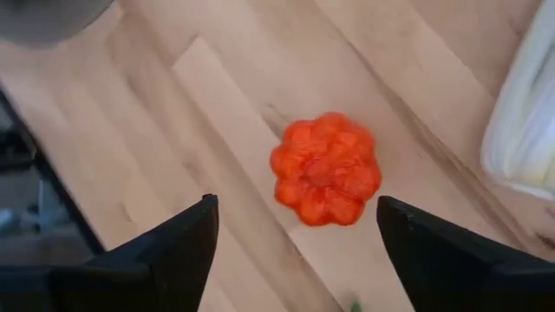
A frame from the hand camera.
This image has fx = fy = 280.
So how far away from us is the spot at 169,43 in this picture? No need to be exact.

27 cm

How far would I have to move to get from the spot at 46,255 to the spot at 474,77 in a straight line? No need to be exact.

48 cm

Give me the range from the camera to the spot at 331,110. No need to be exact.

22 cm

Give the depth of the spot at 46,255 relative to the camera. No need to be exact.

34 cm

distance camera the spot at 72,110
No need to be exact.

32 cm

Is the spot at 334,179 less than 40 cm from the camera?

yes

